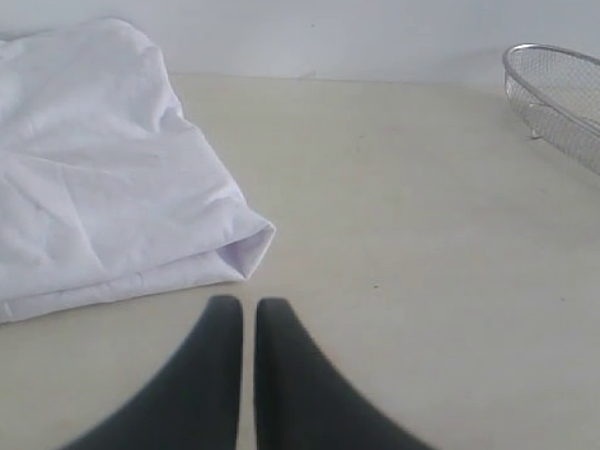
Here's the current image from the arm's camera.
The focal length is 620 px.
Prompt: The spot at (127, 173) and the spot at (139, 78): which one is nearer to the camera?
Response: spot at (127, 173)

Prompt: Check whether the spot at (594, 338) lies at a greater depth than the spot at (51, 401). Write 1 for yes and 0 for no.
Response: 1

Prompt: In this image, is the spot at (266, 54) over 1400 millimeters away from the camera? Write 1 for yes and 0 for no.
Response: 0

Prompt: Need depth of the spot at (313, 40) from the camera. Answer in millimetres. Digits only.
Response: 703

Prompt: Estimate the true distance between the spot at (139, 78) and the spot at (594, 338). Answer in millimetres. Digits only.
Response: 435

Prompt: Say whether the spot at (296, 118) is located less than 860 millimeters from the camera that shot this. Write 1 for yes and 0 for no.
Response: 1

